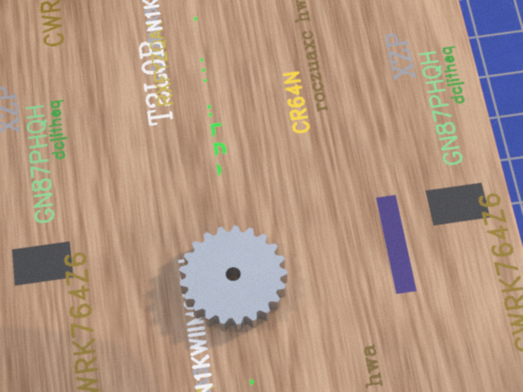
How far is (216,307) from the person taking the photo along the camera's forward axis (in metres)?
0.687

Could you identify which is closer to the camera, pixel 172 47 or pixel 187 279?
pixel 187 279

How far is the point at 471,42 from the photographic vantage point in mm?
1791

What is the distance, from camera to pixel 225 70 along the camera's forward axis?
2.495 feet

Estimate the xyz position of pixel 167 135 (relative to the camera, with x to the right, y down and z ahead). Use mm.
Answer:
(-49, -32, 743)

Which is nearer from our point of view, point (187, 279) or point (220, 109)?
point (187, 279)

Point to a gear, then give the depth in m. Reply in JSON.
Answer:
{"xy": [238, 294], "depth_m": 0.690}

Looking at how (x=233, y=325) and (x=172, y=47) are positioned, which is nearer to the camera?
(x=233, y=325)

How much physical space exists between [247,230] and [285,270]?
29mm

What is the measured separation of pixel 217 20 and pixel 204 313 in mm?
175

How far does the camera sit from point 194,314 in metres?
0.693

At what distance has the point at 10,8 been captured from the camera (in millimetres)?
781

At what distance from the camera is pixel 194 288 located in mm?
691

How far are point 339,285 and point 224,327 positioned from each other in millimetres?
62

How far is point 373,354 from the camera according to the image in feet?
2.248

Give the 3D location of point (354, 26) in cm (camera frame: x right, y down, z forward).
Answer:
(5.0, -9.2, 77.2)

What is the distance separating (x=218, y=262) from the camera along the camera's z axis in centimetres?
69.8
